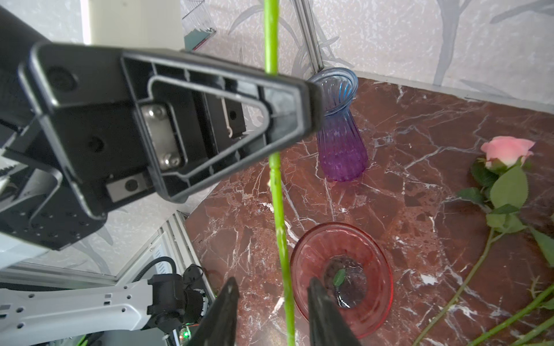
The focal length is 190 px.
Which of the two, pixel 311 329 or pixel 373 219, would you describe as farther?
pixel 373 219

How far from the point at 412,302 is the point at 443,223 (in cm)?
14.0

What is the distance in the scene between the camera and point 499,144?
33.5 centimetres

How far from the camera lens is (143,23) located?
10.2 centimetres

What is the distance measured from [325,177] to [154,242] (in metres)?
0.597

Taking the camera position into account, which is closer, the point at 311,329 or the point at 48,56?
the point at 48,56

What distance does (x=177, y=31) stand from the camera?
11.5 centimetres

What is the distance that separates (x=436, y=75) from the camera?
1.603 feet

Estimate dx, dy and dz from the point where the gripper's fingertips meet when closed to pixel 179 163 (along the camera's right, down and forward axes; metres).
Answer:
(-0.044, -0.055, 0.003)

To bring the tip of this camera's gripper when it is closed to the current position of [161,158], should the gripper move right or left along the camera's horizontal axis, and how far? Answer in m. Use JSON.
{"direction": "left", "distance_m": 0.050}

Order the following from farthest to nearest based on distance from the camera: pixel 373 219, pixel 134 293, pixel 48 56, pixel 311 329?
pixel 373 219
pixel 134 293
pixel 311 329
pixel 48 56

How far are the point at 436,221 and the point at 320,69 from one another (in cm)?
61.9

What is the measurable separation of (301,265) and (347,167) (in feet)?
0.852

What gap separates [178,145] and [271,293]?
0.412m

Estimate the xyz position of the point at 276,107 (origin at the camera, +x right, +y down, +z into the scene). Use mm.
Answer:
(2, -21, 64)

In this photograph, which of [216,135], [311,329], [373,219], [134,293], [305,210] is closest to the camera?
[311,329]

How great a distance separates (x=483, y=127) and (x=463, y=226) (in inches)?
8.14

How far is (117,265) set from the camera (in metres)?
0.657

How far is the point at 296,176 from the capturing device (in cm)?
53.9

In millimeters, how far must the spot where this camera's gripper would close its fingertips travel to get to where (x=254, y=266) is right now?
402

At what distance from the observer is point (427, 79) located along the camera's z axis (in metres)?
0.511

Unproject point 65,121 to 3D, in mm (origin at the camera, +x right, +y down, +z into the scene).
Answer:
(-81, -20, 78)

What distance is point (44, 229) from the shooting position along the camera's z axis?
0.151m

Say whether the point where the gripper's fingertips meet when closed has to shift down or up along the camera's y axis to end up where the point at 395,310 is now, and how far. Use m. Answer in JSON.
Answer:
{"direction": "down", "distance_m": 0.158}

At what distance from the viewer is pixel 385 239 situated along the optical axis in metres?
0.374

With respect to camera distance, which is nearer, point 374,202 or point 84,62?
point 84,62

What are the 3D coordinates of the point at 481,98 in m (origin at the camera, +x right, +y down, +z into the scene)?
(0.462, -0.156, 0.425)
